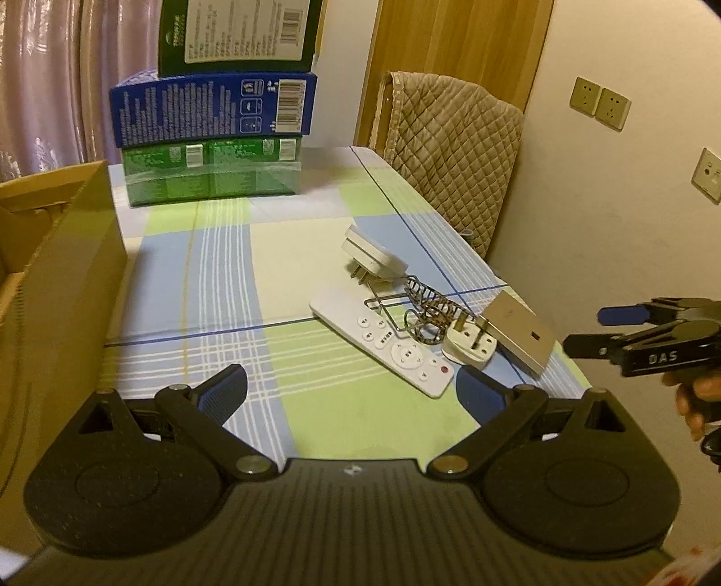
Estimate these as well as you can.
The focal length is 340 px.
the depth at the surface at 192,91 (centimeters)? 33.9 centimeters.
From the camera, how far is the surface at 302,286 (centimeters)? 35.4 centimeters.
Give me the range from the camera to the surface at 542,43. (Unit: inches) 25.0 inches.
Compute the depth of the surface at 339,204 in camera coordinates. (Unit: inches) 19.5 inches.
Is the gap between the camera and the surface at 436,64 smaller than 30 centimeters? No.
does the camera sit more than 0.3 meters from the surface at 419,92 Yes.
